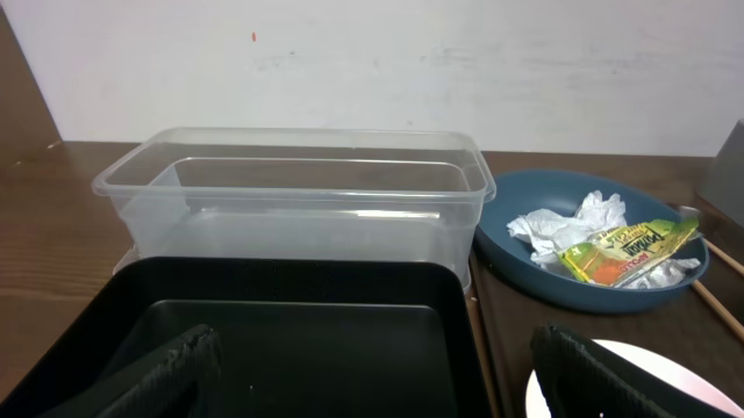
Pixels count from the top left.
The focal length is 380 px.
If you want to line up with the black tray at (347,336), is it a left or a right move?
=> Left.
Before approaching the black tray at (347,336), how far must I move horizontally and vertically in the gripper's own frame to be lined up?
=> Left by 0.021 m / down by 0.147 m.
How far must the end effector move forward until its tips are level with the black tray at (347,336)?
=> 0.151 m.
